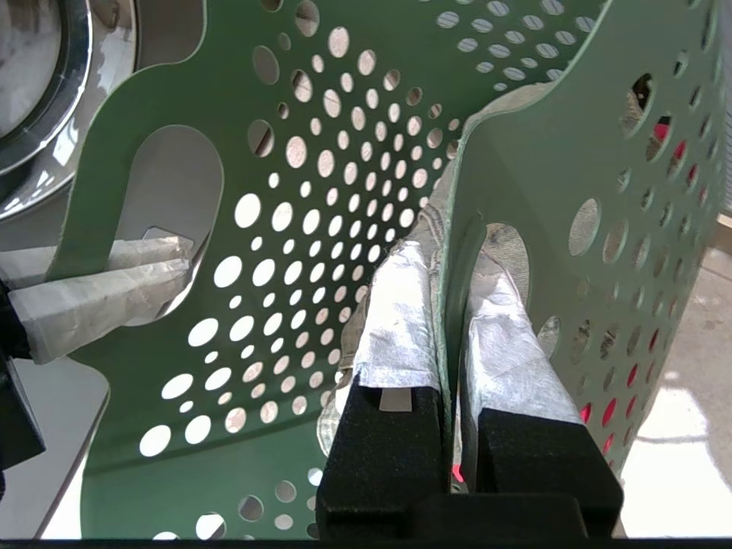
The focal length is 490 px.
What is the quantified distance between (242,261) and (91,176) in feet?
0.28

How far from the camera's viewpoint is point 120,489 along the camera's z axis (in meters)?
0.24

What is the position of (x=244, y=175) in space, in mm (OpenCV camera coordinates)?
(-59, -48, 244)

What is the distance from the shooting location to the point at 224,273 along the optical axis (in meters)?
0.26

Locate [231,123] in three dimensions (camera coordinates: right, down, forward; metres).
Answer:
(-0.061, -0.069, 0.229)

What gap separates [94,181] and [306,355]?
163 mm

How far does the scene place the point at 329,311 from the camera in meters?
0.32

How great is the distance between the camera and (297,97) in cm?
25.1

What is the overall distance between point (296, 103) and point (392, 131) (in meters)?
0.08

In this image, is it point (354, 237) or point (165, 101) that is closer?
point (165, 101)

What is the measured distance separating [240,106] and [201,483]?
19.8 centimetres

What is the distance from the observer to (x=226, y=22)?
0.21 meters

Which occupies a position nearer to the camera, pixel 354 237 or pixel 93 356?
pixel 93 356

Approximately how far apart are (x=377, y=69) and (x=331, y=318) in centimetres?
15.5

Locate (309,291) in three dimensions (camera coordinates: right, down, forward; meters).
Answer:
(-0.033, 0.010, 0.301)

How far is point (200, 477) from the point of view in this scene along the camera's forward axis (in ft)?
0.89

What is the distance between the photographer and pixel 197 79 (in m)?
0.21

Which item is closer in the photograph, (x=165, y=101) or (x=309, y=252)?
(x=165, y=101)

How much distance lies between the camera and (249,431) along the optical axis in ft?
0.97

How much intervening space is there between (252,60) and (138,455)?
0.652ft

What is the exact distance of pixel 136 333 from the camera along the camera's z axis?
241 millimetres
